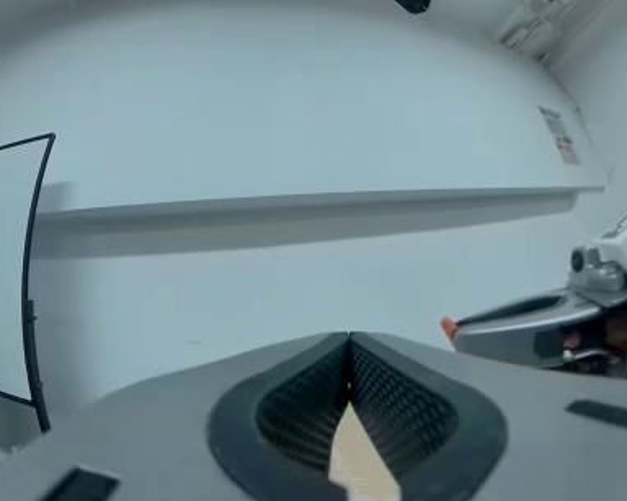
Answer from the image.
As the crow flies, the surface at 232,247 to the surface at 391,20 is 172.6 cm.
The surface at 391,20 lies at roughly 115.1 cm from the camera.
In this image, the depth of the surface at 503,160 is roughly 106.7 cm.
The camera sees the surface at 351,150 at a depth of 93.5 cm.
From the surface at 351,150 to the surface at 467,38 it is 166.4 cm.
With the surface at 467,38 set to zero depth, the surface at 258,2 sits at -23.7 cm.
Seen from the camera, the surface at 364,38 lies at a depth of 107.8 cm.
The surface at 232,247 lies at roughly 96.1 cm from the camera.
